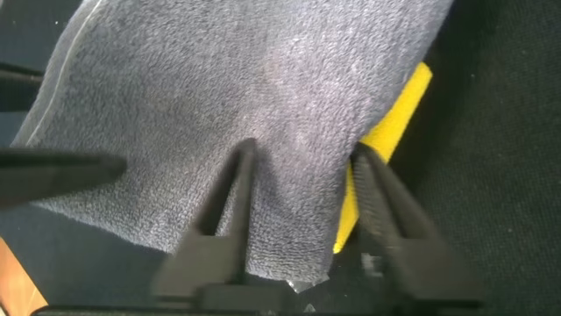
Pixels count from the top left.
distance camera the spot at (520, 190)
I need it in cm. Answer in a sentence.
The spot at (520, 190) lies at roughly 15.5 centimetres from the camera.
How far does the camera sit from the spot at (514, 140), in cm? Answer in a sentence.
The estimated depth of the spot at (514, 140) from the camera is 15.8 centimetres.
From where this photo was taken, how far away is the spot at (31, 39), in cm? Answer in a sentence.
In camera coordinates, the spot at (31, 39) has a depth of 37.2 centimetres.
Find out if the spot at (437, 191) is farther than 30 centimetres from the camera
Nope
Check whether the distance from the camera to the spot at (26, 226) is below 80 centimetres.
Yep
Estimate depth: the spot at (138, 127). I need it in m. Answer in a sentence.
The spot at (138, 127) sits 0.137 metres from the camera.
